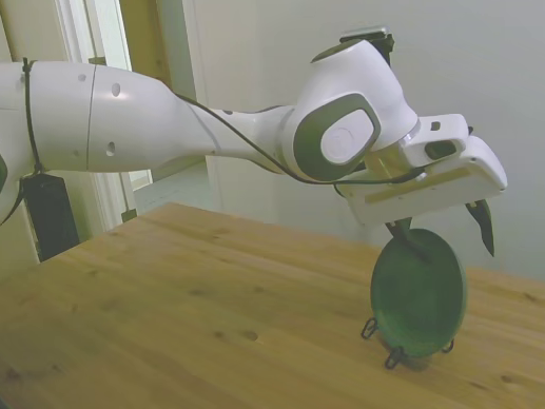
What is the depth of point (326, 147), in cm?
45.1
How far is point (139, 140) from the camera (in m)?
0.392
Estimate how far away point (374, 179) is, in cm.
55.8
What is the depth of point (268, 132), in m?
0.522
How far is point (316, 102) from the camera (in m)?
0.466
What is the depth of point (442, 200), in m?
0.531
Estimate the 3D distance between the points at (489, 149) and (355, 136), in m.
0.170
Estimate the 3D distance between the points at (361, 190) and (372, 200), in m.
0.022
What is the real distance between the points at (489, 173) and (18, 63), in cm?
51.8
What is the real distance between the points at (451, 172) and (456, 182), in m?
0.015
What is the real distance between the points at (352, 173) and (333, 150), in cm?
14.8
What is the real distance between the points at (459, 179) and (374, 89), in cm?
15.8
